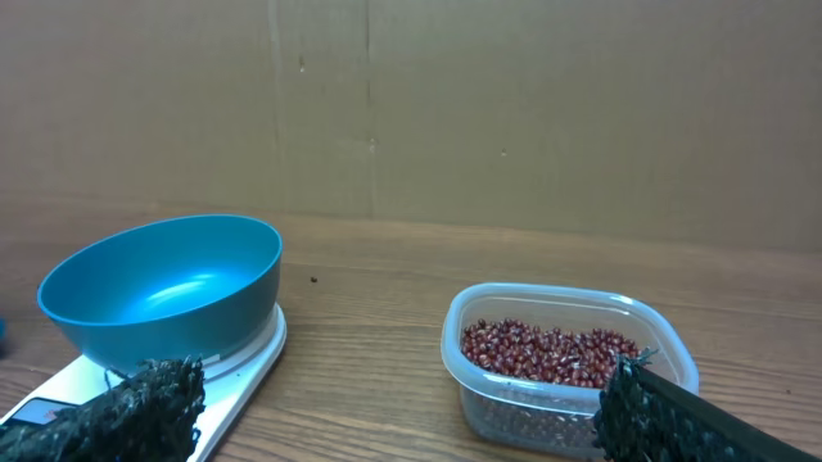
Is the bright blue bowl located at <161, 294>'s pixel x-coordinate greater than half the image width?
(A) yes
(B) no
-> B
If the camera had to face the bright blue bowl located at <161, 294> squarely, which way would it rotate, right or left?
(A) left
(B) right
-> A
